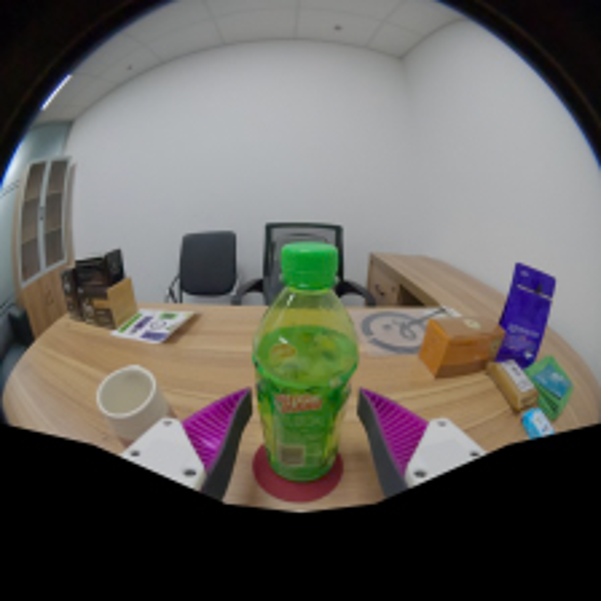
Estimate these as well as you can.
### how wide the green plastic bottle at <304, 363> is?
~5.4 centimetres

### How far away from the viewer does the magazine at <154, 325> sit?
~42.9 centimetres

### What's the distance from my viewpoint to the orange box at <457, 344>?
~28.2 centimetres

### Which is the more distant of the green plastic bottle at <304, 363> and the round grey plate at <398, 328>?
the round grey plate

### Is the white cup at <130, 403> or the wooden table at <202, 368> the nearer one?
the white cup

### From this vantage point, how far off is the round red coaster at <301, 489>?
~16.1 centimetres

